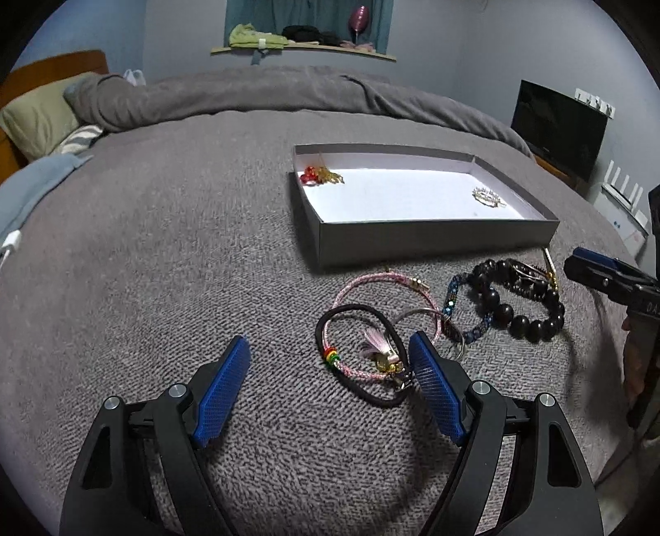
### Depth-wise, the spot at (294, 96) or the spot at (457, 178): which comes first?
the spot at (457, 178)

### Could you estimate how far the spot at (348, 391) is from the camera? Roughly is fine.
11 cm

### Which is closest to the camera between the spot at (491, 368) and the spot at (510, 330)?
the spot at (491, 368)

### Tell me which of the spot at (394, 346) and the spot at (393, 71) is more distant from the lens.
the spot at (393, 71)

